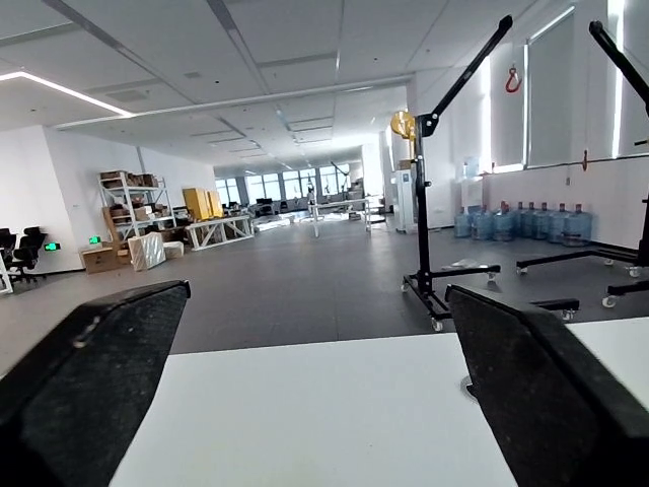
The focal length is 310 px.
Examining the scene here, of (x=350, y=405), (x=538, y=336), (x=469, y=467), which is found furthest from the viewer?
(x=350, y=405)

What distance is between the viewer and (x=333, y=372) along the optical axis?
1.278 ft

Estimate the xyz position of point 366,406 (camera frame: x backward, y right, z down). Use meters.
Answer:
(-0.324, 0.043, 0.149)

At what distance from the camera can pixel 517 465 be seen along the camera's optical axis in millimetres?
67

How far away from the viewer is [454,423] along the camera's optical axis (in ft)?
0.94

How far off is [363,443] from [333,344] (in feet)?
0.61

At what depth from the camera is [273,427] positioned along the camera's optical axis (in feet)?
1.03

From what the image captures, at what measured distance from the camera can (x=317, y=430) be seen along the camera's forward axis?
0.30m

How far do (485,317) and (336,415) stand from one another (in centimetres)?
28.1

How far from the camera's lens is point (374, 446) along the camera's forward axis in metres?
0.28

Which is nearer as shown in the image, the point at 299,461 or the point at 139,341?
the point at 139,341

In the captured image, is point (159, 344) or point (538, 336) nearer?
point (538, 336)

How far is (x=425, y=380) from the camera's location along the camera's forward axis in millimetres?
352

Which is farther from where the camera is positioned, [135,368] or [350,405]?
[350,405]

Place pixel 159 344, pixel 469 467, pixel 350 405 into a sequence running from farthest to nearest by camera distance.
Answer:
pixel 350 405 > pixel 469 467 > pixel 159 344

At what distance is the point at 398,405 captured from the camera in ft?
1.05

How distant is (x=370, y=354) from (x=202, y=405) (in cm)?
21.8

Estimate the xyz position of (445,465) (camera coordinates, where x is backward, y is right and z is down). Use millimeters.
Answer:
(-249, 97, 161)

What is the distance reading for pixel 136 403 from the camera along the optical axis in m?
0.07

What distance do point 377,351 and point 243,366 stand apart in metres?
0.19

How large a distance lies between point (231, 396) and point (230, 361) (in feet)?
0.28

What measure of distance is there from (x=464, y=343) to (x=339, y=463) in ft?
0.75

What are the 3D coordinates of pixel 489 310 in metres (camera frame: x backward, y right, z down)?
(-0.075, 0.040, 0.011)
